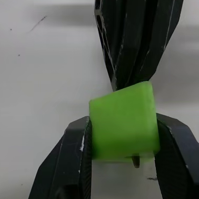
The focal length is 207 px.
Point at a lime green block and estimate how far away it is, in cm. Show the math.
Pixel: (123, 120)
Endpoints: (92, 126), (156, 119)
Size in the image = √((156 − 92)² + (126 − 119)²) = 64 px
Actual size ≈ 2.6 cm
Distance from the camera = focal length × actual size ÷ size in the image = 207 × 2.6 ÷ 64 = 8.4 cm
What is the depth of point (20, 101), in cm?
10.8
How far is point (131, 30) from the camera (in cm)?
7.5
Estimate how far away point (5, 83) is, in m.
0.112
